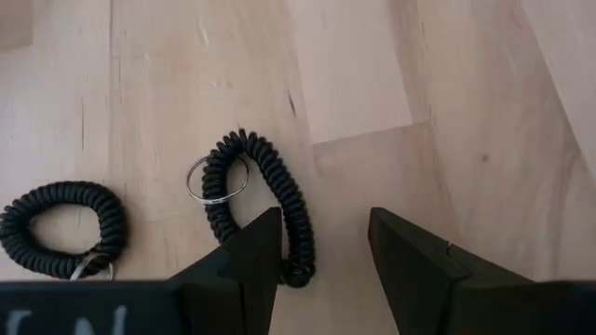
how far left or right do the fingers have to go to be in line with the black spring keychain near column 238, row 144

Maybe 1.3 inches to the left.

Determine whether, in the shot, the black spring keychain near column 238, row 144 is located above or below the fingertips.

In the shot, the black spring keychain near column 238, row 144 is above the fingertips.

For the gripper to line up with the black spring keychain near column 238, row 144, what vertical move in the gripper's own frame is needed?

1.0 inches up in the wrist view.

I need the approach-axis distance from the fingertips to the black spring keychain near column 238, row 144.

Approx. 0.6 inches.

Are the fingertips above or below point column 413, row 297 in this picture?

The fingertips appear above point column 413, row 297 in the picture.

